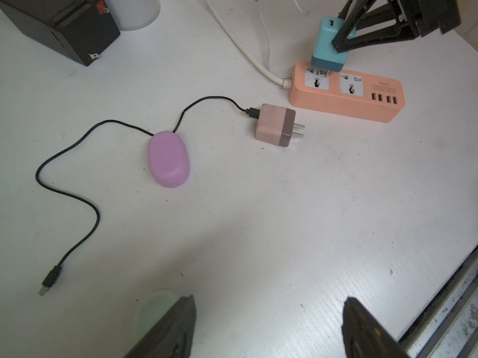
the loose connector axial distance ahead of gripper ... 8 centimetres
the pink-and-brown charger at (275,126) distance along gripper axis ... 20 centimetres
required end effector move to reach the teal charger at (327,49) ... 7 centimetres right; 11 centimetres up; 24 centimetres forward
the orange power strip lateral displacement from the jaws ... 11 centimetres right
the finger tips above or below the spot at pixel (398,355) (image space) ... above
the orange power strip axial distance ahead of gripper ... 24 centimetres
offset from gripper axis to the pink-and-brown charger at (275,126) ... 1 centimetre right; 3 centimetres up
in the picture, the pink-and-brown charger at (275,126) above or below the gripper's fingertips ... above
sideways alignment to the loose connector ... 20 centimetres left
